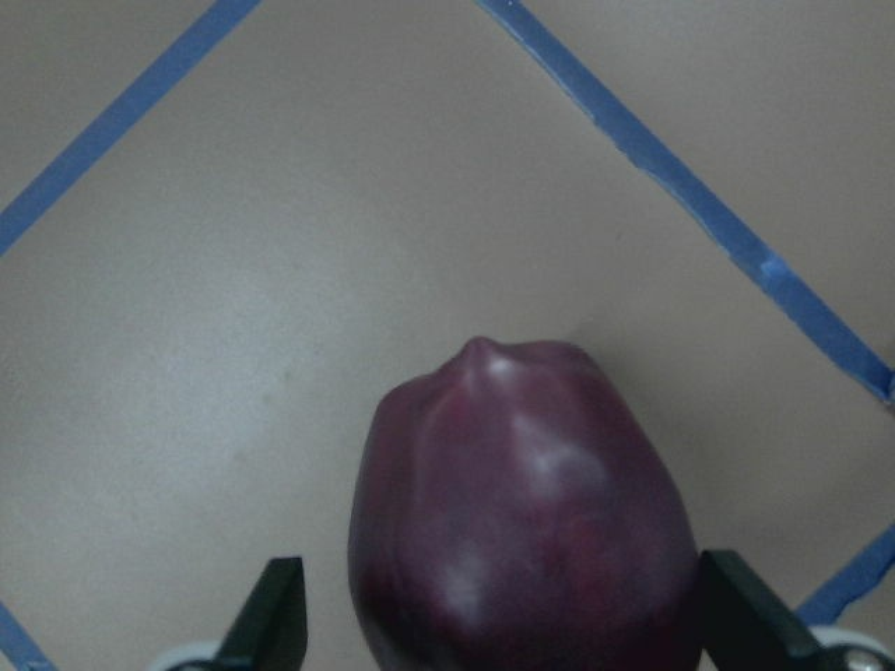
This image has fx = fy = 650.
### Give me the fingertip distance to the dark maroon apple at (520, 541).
37 millimeters.

